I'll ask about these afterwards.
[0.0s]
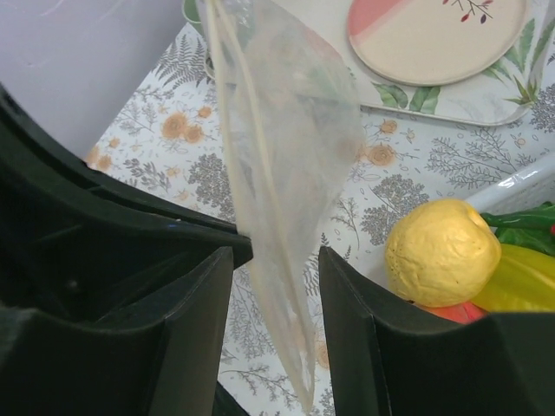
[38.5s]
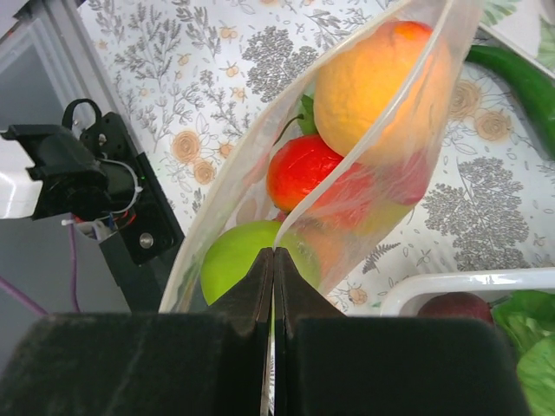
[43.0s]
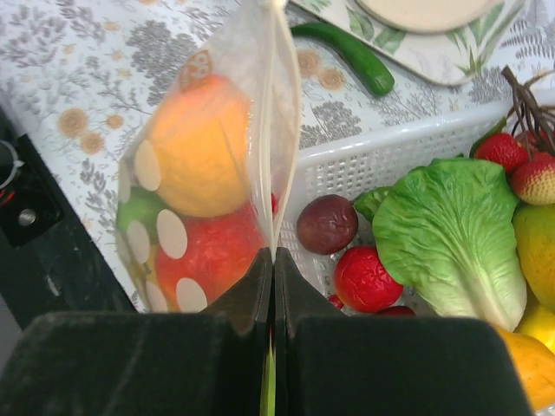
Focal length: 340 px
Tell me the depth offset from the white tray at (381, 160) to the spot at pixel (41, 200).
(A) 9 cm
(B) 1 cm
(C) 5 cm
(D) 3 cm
A
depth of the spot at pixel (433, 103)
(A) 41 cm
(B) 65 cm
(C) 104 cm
A
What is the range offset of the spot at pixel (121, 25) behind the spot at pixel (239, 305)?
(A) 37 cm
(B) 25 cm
A
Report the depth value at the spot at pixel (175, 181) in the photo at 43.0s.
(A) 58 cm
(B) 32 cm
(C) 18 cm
C
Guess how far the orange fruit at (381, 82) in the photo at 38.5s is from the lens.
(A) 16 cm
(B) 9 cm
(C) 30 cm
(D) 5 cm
A
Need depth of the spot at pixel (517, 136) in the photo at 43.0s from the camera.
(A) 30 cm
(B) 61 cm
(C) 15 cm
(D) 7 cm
A
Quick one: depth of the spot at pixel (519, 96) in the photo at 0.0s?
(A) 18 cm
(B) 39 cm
B
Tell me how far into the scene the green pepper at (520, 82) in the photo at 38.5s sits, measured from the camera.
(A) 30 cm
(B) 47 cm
A
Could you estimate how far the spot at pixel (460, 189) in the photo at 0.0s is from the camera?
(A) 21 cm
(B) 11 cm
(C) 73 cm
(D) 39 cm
D
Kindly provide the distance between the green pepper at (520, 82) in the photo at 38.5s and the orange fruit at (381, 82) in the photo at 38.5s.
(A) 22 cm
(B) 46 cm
A
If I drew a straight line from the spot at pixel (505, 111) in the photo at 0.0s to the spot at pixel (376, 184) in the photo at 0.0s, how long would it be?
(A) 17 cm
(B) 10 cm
A
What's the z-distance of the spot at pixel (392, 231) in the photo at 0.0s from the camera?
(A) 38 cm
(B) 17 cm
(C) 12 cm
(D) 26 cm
D
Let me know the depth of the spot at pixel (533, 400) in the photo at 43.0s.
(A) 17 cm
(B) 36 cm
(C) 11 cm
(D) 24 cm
D
